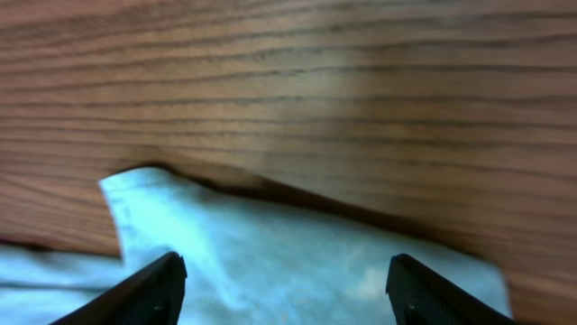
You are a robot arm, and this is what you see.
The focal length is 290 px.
how far ahead along the gripper direction is the light blue garment @ column 287, row 264
Measure in inches.
=> 1.7 inches
